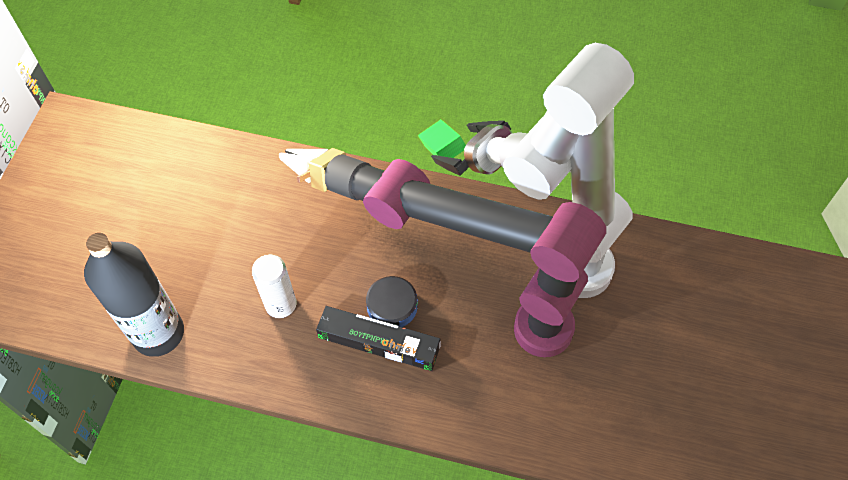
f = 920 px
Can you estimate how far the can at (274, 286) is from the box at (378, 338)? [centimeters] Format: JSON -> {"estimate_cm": 19}
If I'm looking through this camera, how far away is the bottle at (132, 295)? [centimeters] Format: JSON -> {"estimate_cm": 132}
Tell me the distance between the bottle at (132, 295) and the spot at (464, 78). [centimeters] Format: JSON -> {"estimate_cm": 173}
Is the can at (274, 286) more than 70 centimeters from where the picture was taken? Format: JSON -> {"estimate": true}
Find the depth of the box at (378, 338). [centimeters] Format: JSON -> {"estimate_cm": 147}
